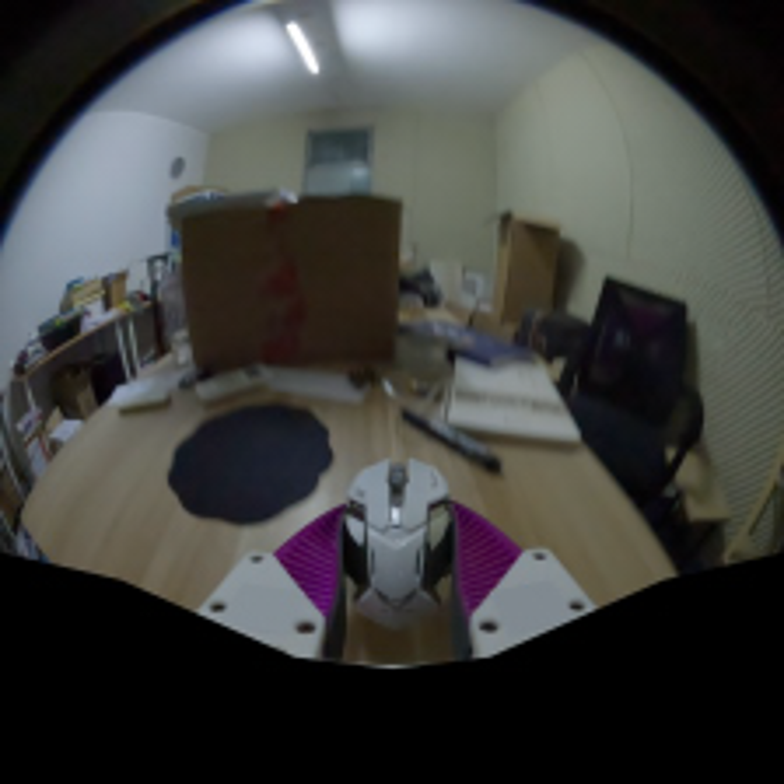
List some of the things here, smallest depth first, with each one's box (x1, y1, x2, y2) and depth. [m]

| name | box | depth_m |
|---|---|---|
| black mouse pad | [168, 406, 332, 522] | 0.301 |
| black marker pen | [402, 410, 500, 472] | 0.314 |
| open notebook | [448, 360, 581, 444] | 0.415 |
| brown cardboard box | [182, 196, 402, 371] | 0.501 |
| brown cardboard box | [494, 214, 560, 322] | 1.778 |
| brown cardboard box | [472, 312, 518, 343] | 2.365 |

